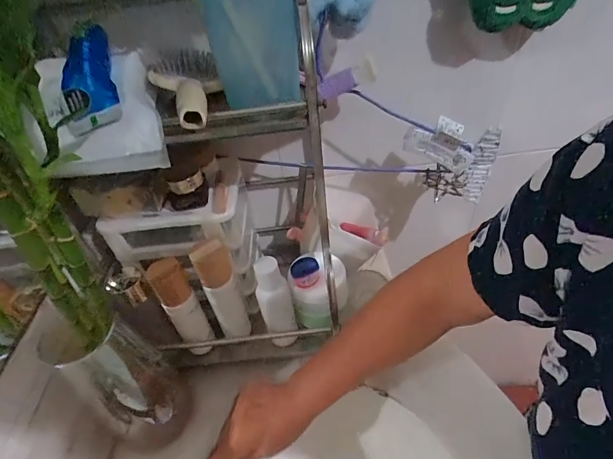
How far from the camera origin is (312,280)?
0.455 meters

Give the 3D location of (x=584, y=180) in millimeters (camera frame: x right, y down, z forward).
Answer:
(163, -29, 210)

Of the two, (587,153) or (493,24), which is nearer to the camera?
(587,153)

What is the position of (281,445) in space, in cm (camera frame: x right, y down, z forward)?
(-2.9, 25.1, 41.9)

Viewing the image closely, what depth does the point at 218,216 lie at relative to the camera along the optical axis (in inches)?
16.77

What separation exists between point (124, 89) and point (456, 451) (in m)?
0.548

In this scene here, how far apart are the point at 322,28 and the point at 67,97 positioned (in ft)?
0.899

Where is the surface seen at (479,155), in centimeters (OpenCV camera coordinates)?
(22.0, -9.4, 45.8)

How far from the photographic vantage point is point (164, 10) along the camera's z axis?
0.365 m

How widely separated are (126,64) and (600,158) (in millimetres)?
418

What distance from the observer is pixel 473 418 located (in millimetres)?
455

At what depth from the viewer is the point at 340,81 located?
1.342ft

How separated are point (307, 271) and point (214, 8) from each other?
0.296 m

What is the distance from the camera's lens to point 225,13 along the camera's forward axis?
33.3 cm

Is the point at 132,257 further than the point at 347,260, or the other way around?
the point at 347,260

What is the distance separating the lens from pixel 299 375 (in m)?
0.446

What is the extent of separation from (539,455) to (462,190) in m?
0.327

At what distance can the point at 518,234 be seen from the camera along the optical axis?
25.6 cm

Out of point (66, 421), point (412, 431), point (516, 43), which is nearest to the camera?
point (66, 421)

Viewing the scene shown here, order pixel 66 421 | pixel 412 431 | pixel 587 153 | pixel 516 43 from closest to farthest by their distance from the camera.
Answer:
pixel 587 153 < pixel 66 421 < pixel 516 43 < pixel 412 431

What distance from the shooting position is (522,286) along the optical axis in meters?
0.261

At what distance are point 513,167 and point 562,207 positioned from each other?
0.409 m

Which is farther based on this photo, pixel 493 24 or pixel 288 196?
pixel 288 196
